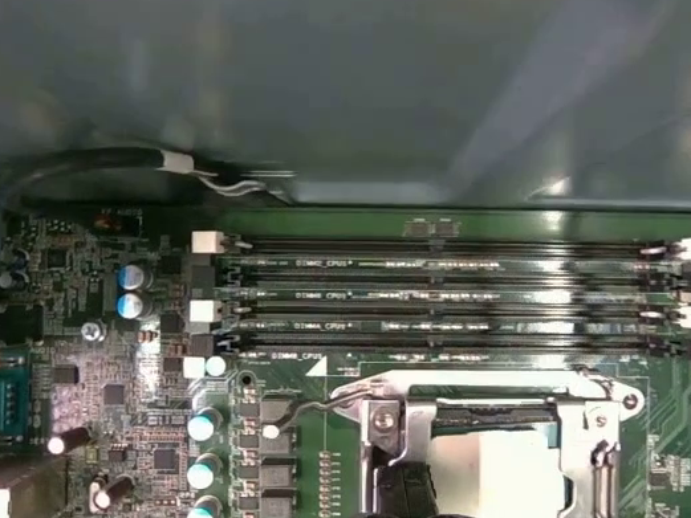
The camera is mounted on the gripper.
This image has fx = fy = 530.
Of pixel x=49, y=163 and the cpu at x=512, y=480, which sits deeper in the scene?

the cpu at x=512, y=480

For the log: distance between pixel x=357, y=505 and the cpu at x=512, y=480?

Around 2.0 in.

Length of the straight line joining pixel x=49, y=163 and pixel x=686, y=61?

Close to 4.6 in.

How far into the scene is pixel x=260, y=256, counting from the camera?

Roughly 6.7 in.

